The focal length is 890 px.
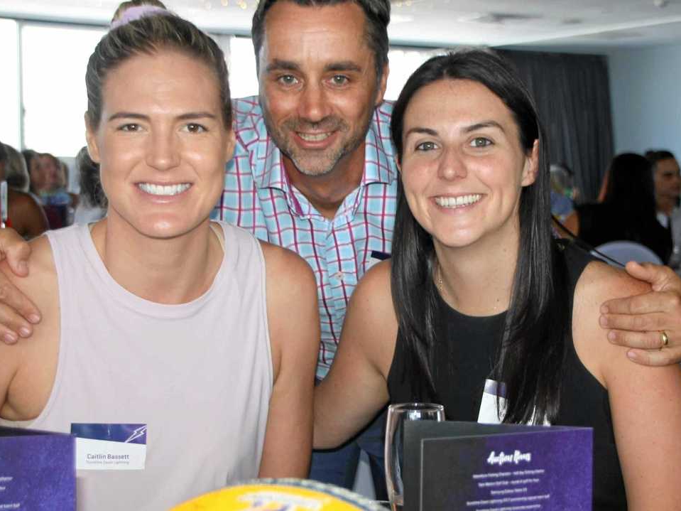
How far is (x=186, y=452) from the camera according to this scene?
1.55 meters

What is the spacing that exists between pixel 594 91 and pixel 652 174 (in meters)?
12.4

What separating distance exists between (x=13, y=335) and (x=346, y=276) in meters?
1.04

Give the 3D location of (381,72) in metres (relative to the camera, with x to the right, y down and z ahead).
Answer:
(0.11, -0.51, 2.48)

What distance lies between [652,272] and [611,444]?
327mm

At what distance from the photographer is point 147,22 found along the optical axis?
5.23ft

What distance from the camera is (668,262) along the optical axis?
569 centimetres

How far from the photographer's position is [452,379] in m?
1.77

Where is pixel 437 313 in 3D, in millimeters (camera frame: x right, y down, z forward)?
(197, 119, 1834)

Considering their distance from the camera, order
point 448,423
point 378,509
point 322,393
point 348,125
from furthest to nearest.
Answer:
point 348,125 > point 322,393 > point 448,423 > point 378,509

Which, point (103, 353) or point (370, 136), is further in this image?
point (370, 136)

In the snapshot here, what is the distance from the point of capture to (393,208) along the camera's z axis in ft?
7.91

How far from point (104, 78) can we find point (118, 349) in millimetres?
482

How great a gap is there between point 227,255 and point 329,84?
2.40ft

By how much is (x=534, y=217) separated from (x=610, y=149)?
16596mm

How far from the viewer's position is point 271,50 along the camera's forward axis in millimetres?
2335

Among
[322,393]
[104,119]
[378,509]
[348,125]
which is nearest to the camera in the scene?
[378,509]

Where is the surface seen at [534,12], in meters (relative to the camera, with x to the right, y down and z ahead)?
(2.63, -3.29, 12.21)

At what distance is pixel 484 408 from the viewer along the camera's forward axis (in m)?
1.56

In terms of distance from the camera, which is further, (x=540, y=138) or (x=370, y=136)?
(x=370, y=136)

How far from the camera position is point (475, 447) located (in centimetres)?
96

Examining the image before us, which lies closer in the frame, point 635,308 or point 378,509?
point 378,509

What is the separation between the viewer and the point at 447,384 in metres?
1.77
